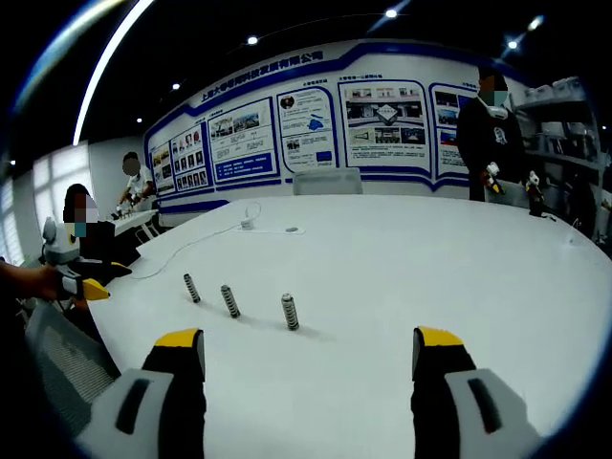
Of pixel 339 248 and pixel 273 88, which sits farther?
pixel 273 88

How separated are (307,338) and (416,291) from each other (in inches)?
7.82

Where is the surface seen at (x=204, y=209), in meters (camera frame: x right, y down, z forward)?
(-1.866, -0.469, 3.198)

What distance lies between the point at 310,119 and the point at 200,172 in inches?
80.17

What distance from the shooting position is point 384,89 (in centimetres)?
163.5

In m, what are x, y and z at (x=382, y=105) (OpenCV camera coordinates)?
(0.778, -1.406, 1.730)

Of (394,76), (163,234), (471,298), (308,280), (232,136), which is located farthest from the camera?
(232,136)

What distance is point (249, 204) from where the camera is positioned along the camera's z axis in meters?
1.153

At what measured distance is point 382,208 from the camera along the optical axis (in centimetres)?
78.6

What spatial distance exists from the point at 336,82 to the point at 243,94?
4.188 ft

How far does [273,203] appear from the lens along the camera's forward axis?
3.575ft

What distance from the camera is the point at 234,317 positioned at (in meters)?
0.290

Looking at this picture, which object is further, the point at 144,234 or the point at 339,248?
the point at 144,234

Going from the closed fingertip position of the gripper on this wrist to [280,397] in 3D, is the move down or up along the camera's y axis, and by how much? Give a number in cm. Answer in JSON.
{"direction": "down", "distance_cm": 11.0}

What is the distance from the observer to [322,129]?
2054 mm

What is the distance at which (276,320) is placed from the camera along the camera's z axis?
11.05 inches

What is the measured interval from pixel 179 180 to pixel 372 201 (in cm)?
366.9

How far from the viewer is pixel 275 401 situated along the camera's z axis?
158mm

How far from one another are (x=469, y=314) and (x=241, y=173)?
287.9cm

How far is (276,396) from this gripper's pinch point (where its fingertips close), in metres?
0.124

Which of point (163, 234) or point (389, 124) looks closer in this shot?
point (163, 234)

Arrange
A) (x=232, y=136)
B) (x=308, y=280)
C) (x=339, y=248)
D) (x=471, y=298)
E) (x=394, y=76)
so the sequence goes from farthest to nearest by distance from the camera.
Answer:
(x=232, y=136), (x=394, y=76), (x=339, y=248), (x=308, y=280), (x=471, y=298)

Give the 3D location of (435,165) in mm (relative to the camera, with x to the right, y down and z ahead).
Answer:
(1373, -768, 1786)

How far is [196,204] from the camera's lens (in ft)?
10.542

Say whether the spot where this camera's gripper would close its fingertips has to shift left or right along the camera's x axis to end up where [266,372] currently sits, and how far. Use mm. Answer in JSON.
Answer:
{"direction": "left", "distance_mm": 55}

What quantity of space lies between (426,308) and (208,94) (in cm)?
355.2

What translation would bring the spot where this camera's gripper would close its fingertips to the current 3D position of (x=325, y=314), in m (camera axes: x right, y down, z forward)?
(0.020, 0.056, 0.162)
